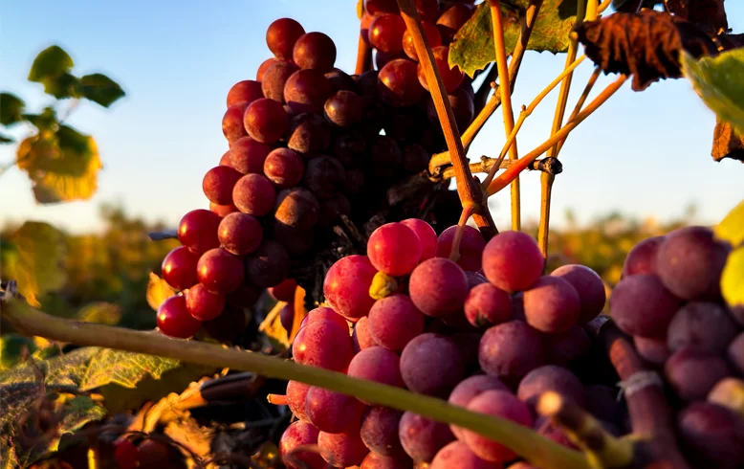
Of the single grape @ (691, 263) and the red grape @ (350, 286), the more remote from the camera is the red grape.
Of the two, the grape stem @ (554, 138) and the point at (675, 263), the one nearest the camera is the point at (675, 263).
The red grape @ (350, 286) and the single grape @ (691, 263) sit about 9.1 cm from each other.
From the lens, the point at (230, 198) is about 37.3 cm away.
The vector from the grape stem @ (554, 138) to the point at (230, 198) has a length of 13.2 cm.
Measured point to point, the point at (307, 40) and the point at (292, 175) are 5.6 cm apart.
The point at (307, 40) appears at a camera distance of 37.8 cm.
